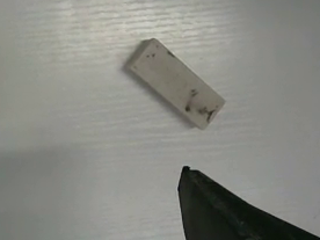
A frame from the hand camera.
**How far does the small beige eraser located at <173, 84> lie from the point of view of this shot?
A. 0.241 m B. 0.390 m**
A.

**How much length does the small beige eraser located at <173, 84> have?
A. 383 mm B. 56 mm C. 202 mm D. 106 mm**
B.

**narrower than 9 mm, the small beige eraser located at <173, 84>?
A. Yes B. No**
B.

